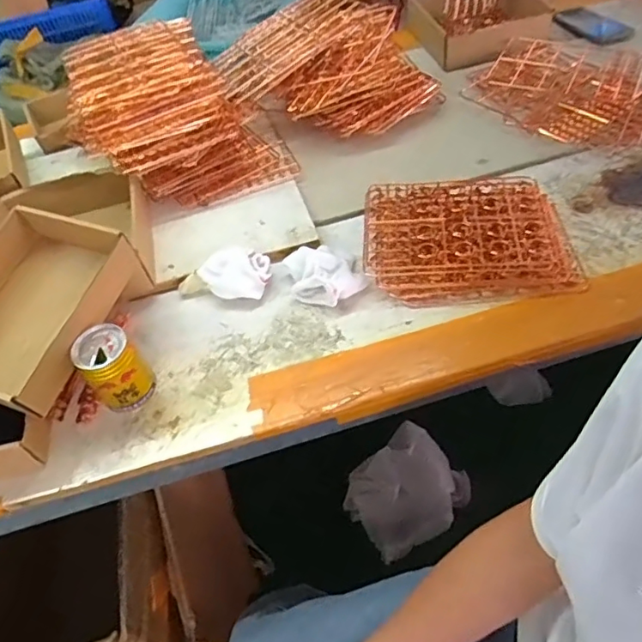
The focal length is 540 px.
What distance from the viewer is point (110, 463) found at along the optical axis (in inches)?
23.20

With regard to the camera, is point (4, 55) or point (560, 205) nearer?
point (560, 205)

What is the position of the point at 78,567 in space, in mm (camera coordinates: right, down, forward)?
(-340, 346, 764)

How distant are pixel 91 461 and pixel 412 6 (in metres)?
0.939

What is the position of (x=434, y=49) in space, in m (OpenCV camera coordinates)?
(0.198, -0.473, 0.949)

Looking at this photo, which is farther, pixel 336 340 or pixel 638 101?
pixel 638 101

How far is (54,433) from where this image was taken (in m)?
0.609

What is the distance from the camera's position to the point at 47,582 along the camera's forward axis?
74.6 centimetres

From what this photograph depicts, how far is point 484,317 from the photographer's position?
0.645 m

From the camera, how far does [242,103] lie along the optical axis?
0.821m

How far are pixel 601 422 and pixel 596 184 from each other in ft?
1.778

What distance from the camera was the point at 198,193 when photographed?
81.0 centimetres

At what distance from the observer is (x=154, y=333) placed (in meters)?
0.694

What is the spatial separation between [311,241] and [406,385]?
242 mm

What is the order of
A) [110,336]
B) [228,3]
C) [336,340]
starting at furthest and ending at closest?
1. [228,3]
2. [336,340]
3. [110,336]

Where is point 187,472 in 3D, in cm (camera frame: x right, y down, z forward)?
(-15.2, 17.2, 62.0)

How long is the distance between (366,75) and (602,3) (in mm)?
542

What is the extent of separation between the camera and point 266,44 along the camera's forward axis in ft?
2.846

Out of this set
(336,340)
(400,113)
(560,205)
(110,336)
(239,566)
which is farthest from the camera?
(239,566)

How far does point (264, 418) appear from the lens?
0.599 metres

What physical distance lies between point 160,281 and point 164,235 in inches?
2.81

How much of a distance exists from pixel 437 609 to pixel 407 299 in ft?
1.105
